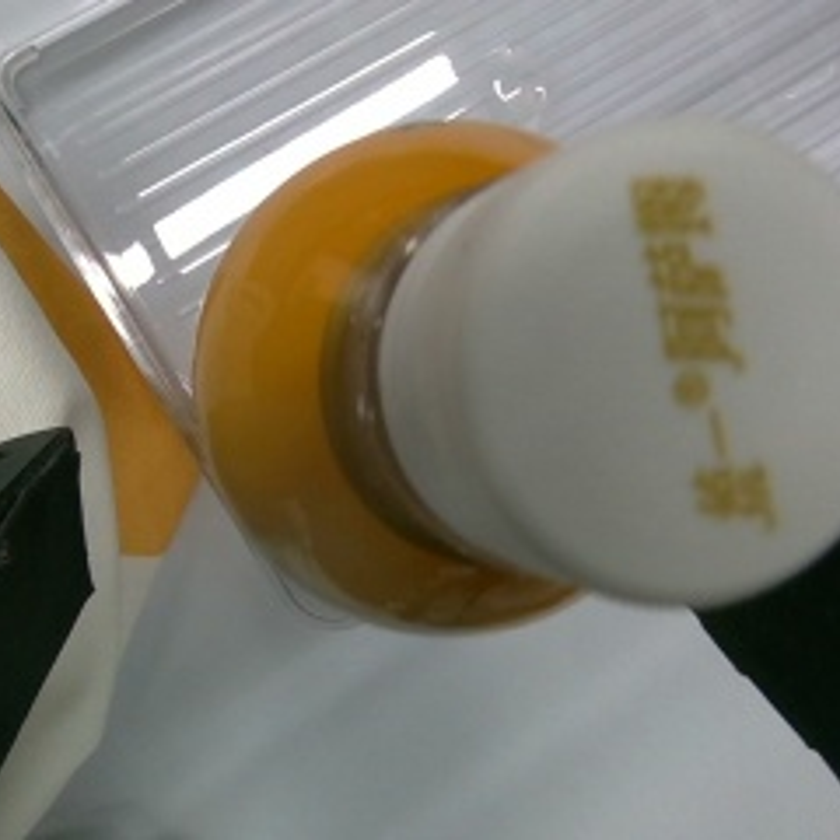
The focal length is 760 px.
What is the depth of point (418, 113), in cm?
21.2
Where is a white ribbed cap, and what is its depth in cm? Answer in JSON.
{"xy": [645, 334], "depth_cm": 4.4}
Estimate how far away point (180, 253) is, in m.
0.206
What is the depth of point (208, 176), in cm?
20.6
